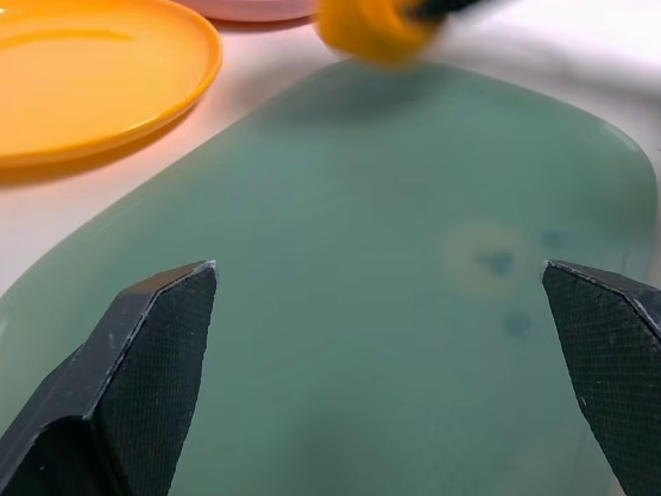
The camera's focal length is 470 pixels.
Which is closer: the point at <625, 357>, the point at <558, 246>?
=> The point at <625, 357>
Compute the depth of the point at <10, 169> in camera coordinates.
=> About 0.233 m
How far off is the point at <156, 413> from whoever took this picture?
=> About 0.072 m
